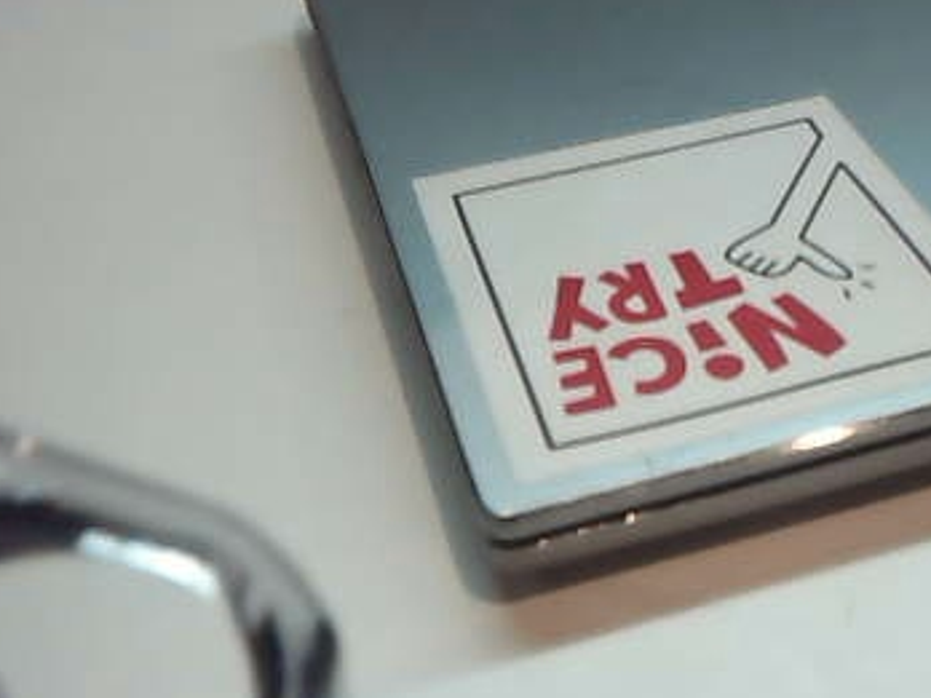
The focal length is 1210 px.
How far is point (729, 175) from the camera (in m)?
0.240
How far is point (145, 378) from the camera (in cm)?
23.7
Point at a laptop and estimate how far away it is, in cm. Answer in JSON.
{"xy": [886, 164], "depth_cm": 24.0}
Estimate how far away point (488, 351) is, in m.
0.206
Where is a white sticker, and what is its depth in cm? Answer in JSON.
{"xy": [672, 284], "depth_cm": 21.7}
